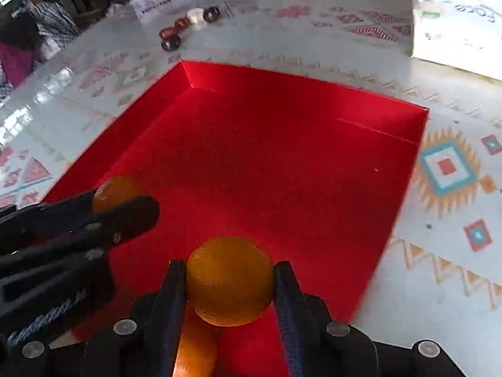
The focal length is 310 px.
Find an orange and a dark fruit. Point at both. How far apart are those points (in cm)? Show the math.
Orange: at (230, 276), depth ≈ 10.9 cm
Dark fruit: at (171, 42), depth ≈ 38.2 cm
Difference in the image plane ≈ 24.3 cm
Depth difference = 38.2 - 10.9 = 27.3 cm
Straight-line distance = √(difference in the image plane² + depth difference²) = √(24.3² + 27.3²) = 36.5 cm
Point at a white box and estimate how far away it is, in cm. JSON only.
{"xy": [465, 37], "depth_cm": 20.0}
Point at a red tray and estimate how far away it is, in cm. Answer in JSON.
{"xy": [303, 167], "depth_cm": 21.0}
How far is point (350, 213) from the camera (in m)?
0.180
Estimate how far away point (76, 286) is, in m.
0.090
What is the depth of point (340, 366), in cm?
6.4
